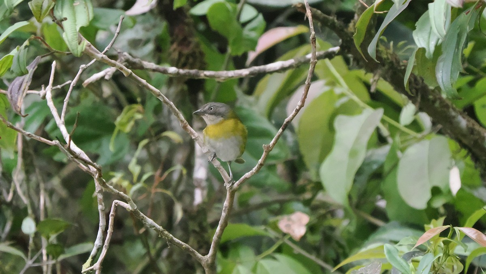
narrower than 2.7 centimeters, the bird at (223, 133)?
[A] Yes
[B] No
[B] No
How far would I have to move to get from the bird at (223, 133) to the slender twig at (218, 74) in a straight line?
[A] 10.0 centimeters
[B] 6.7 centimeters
[A] 10.0 centimeters
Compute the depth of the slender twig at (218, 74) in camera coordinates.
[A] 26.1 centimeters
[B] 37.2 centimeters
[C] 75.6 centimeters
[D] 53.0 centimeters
[C] 75.6 centimeters
